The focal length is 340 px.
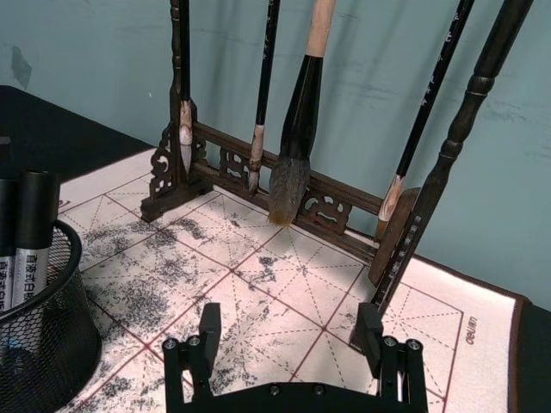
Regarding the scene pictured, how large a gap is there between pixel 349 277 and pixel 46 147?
441 millimetres

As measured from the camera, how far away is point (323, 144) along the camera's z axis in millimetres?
381

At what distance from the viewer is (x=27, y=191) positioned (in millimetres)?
186

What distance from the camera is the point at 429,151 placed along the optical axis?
0.33 meters

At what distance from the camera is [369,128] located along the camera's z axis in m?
0.35

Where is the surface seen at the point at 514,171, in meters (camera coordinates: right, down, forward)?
(0.216, -0.032, 0.301)

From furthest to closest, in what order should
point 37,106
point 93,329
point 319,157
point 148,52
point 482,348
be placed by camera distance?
point 37,106 > point 148,52 > point 319,157 > point 482,348 > point 93,329

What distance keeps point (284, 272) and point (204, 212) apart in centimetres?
12.2

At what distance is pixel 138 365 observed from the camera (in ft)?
0.77

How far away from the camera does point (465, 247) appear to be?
348 mm

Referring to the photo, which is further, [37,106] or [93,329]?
[37,106]

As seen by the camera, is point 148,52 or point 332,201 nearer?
point 332,201

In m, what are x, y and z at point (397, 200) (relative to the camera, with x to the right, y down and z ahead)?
(0.088, -0.004, 0.241)

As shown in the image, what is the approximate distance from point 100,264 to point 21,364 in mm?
136

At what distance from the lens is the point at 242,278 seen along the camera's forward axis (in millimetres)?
313

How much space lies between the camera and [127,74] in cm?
48.6

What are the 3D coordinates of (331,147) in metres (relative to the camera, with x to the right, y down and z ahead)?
(0.065, -0.066, 0.377)

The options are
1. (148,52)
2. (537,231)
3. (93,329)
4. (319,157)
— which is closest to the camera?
(93,329)

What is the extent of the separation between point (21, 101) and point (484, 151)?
71.0 centimetres

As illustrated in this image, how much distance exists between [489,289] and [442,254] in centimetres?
5.3

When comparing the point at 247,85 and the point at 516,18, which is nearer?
the point at 516,18

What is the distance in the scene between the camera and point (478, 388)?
0.25m

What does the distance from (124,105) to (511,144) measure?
1.643 feet
